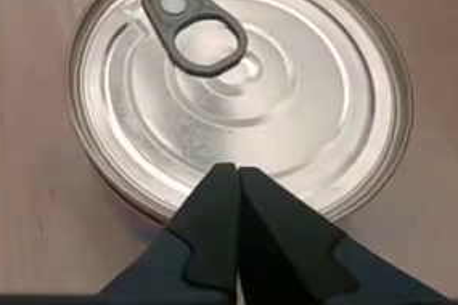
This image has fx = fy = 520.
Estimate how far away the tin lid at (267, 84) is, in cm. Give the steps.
True size ≈ 8.4 cm
Opposite edges: (69, 84), (408, 84)
Apparent size = 408 - 69 = 339 px
Depth = focal length × true size / apparent size = 520 × 8.4 / 339 = 12.9 cm
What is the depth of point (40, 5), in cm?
18.9
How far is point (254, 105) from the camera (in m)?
0.128
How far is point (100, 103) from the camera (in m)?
0.125
